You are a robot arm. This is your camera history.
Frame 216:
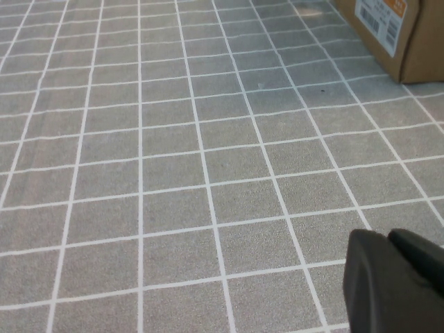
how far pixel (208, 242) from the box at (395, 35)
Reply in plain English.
roughly 0.26 meters
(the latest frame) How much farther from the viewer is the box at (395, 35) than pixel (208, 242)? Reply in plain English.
It's 0.11 meters deeper.
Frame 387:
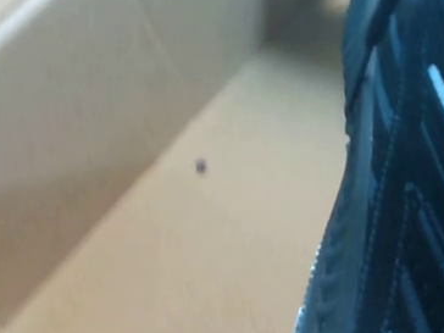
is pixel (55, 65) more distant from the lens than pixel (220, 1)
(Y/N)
N
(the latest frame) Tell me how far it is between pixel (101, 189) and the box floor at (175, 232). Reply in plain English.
Just about 0.05 meters.
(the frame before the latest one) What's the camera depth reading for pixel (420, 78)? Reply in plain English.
I'd say 0.39 meters.
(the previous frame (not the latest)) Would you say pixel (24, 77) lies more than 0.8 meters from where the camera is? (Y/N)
N
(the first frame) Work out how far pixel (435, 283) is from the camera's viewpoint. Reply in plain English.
Roughly 0.08 meters.
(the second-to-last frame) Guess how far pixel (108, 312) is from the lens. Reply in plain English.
Somewhere near 0.24 meters.
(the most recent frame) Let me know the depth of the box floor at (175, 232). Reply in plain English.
Estimated at 0.40 meters.
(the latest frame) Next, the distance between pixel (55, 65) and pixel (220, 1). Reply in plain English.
roughly 0.11 meters
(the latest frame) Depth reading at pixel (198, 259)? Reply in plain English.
It's roughly 0.38 meters from the lens.
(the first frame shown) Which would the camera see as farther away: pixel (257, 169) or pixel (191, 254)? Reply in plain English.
Pixel (257, 169), by depth.
